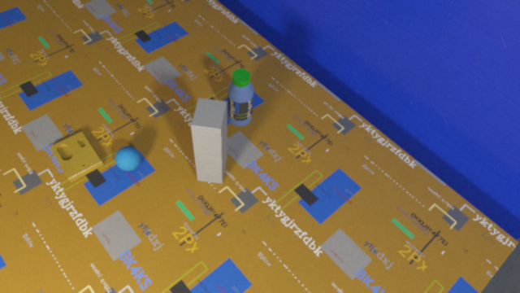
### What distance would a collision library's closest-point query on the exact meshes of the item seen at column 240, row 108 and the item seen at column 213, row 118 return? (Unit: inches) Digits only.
2.8

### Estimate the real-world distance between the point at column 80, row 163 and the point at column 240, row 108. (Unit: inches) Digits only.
10.8

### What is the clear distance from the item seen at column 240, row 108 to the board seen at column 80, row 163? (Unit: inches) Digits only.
8.9

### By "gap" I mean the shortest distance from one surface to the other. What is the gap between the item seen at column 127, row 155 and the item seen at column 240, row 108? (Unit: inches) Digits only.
6.6

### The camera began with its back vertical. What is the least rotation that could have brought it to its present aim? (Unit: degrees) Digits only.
55

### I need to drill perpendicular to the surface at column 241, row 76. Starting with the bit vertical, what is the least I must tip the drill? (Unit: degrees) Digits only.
0

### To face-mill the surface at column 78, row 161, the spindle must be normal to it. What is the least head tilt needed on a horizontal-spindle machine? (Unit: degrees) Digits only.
89

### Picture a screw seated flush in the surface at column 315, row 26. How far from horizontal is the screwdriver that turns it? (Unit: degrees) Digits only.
0

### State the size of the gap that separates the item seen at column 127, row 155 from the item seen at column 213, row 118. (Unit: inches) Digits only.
3.7

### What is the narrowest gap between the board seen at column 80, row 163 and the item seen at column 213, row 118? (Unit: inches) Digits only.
6.2

